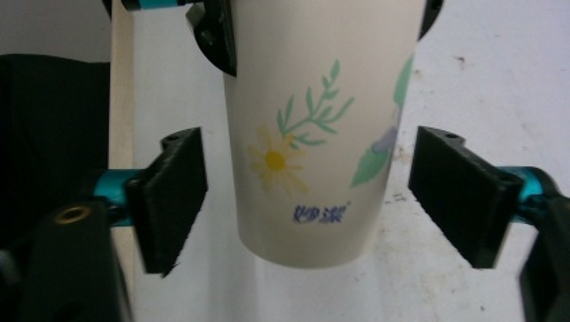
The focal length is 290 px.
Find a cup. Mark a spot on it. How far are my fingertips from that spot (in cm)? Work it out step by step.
Where the fingertips would meet: pixel (307, 177), depth ≈ 11.2 cm
Cup: pixel (315, 93), depth ≈ 7.1 cm
Forward = object depth − fingertip depth = 7.1 − 11.2 = -4.1 cm
Right of the fingertips ≈ -0.1 cm
Down from the fingertips ≈ -2.3 cm
Total distance = √(forward² + right² + down²) = √((-4.1)² + (-0.1)² + (-2.3)²) = 4.7 cm
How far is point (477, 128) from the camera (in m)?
0.227
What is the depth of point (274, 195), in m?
0.086
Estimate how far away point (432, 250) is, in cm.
18.5
